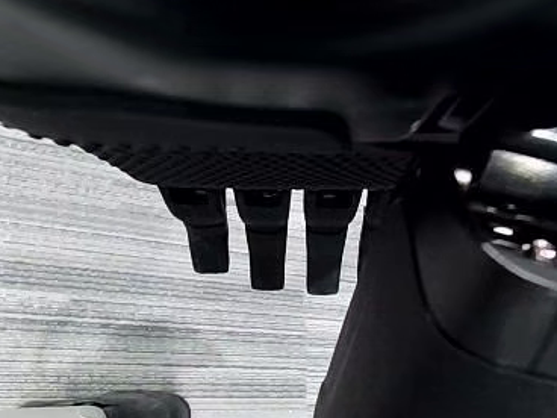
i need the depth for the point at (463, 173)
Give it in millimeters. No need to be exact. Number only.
56
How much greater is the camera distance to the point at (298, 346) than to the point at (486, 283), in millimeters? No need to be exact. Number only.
550
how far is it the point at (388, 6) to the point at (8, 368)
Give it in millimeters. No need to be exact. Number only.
582
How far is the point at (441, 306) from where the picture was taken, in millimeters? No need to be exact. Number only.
51
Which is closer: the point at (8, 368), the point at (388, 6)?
point at (388, 6)
